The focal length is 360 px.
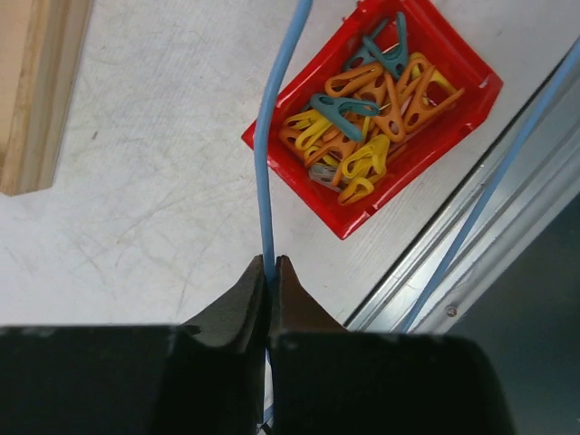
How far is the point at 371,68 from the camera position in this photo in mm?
298

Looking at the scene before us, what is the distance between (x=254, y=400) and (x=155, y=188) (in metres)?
0.358

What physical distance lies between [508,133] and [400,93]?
4.44 inches

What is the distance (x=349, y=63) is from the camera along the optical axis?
0.310 m

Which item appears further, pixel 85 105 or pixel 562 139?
pixel 85 105

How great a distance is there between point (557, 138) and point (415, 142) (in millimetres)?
135

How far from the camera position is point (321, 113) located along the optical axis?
0.300 metres

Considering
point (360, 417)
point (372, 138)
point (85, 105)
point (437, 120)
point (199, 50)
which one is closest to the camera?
point (360, 417)

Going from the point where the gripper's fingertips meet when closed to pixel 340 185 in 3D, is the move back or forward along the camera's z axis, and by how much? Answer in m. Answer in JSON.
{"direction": "forward", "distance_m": 0.170}

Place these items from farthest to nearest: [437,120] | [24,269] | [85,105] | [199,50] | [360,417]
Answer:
[24,269] > [85,105] > [199,50] > [437,120] > [360,417]

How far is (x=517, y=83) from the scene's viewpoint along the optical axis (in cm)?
31.1

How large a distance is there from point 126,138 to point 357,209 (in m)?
0.260

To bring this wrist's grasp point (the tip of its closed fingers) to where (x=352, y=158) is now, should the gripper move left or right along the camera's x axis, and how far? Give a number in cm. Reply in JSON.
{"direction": "right", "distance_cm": 6.0}

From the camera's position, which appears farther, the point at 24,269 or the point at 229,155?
the point at 24,269

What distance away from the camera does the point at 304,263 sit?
0.388 metres

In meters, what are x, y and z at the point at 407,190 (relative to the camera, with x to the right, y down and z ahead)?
(0.117, -0.030, 0.350)

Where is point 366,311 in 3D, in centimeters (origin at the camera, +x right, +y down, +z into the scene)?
(8.6, 9.9, 39.3)

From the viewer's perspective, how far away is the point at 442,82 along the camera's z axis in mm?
300

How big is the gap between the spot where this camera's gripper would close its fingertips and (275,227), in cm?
23.3

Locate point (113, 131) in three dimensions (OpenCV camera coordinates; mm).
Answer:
(-188, -97, 381)

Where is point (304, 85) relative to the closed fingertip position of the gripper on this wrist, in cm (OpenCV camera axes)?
(1.8, -12.1, 12.2)

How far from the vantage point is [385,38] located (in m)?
0.296

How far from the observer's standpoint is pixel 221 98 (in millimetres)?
354

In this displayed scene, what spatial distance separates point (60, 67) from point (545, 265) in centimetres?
51.9

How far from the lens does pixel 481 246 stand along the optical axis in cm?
35.5

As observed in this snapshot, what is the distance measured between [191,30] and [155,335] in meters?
0.374
